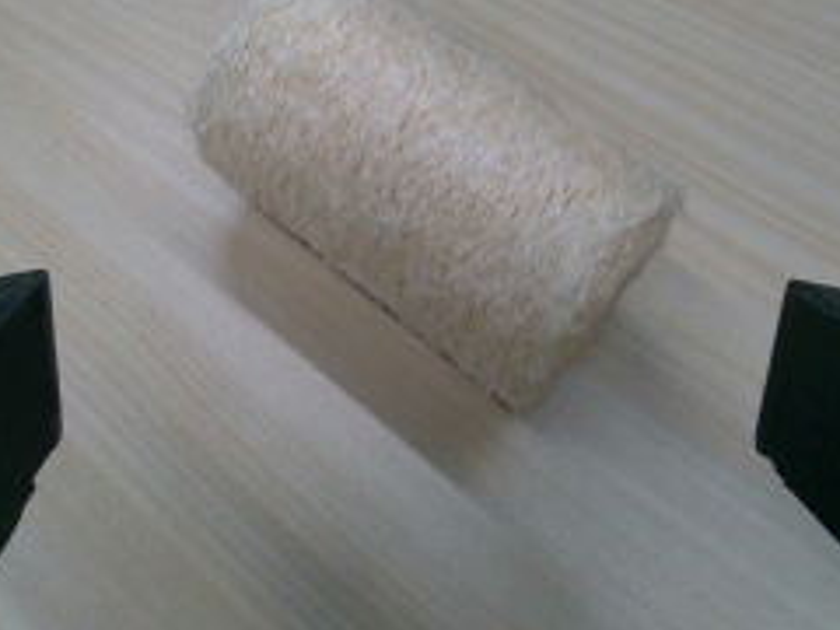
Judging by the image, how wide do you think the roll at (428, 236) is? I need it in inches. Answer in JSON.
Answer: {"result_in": 1.7}
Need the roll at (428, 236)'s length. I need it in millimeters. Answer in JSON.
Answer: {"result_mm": 77}
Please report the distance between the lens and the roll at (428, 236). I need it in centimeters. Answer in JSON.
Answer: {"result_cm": 12.1}
